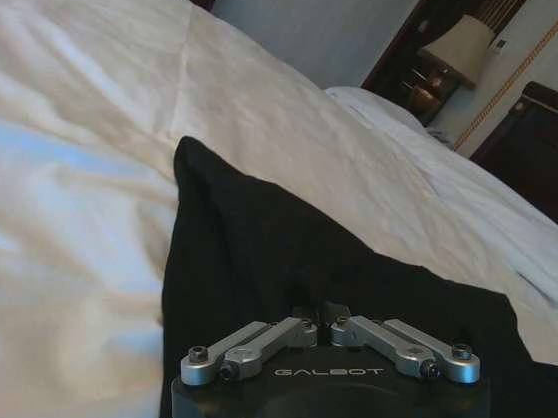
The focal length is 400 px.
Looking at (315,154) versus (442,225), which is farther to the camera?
(442,225)

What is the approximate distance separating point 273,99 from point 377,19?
3118mm

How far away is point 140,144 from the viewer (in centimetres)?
37.8

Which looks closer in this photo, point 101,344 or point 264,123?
point 101,344

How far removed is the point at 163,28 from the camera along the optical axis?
0.782 m

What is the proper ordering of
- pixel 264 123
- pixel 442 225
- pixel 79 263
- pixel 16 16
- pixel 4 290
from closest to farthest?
pixel 4 290
pixel 79 263
pixel 16 16
pixel 264 123
pixel 442 225

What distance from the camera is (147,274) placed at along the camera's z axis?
25.0cm

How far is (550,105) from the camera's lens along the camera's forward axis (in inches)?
78.42

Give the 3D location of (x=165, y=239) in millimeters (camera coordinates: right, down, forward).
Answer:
(-79, 21, 278)

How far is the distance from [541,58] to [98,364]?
106.84 inches

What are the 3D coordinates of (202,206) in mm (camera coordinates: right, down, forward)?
(-60, -2, 315)

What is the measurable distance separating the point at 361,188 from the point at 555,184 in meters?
1.672

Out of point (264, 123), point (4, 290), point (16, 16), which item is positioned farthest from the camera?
point (264, 123)

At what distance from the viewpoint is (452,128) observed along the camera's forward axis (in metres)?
2.583

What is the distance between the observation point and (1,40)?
1.328 feet

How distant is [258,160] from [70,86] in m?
0.227

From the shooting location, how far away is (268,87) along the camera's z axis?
915 millimetres

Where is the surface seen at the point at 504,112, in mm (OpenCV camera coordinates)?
(1331, -571, 2281)

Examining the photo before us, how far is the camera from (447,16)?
11.067 feet

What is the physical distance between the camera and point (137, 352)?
0.202 metres

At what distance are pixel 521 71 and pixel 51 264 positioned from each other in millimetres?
2714

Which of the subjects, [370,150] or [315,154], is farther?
[370,150]

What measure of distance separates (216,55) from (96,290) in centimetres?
74.4
